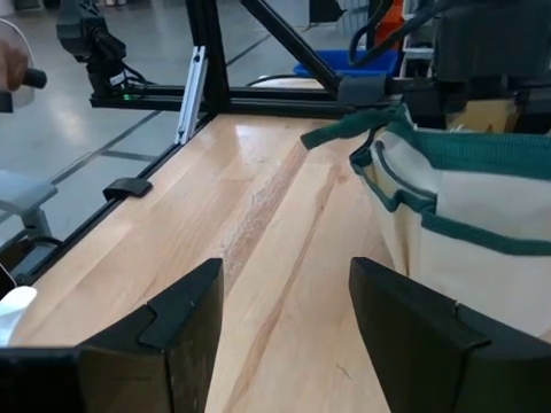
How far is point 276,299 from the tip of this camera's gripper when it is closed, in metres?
0.196

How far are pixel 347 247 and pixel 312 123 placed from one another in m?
0.270

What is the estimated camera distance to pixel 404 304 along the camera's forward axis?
77 mm

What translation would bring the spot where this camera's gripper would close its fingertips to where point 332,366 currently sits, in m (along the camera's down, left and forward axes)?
(0.087, -0.035, 0.139)

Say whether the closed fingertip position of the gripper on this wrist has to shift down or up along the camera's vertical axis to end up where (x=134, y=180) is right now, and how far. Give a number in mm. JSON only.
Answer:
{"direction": "up", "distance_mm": 52}

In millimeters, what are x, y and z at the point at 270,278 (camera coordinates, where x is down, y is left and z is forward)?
(61, 5, 317)

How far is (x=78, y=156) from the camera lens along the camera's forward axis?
94.50 inches

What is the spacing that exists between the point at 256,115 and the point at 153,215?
0.886 feet

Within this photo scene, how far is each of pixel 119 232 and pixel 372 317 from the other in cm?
34.8

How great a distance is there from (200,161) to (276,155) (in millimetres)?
102

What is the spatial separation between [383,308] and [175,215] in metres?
0.345

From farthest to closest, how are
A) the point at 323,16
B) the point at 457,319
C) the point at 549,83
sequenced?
1. the point at 323,16
2. the point at 549,83
3. the point at 457,319

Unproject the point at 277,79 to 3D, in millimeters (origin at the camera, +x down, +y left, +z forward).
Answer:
(-236, -2, 694)

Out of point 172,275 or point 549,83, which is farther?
point 172,275

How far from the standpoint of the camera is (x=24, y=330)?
288 millimetres

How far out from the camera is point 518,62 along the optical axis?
19.4 centimetres

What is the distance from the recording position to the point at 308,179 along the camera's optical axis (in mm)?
435

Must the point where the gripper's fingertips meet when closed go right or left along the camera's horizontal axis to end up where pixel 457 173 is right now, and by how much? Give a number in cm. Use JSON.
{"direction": "right", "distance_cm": 8.4}

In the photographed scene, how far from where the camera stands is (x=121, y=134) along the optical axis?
2655mm

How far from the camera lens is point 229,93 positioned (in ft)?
2.014

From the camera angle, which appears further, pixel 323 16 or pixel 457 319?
pixel 323 16

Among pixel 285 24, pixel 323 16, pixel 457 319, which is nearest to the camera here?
pixel 457 319

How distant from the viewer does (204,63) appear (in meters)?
0.560

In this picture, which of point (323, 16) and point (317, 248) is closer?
point (317, 248)

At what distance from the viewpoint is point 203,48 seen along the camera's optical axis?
1.812 ft

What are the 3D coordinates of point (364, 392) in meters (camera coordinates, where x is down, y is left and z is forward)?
(0.116, -0.055, 0.234)

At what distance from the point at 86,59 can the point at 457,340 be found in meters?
0.747
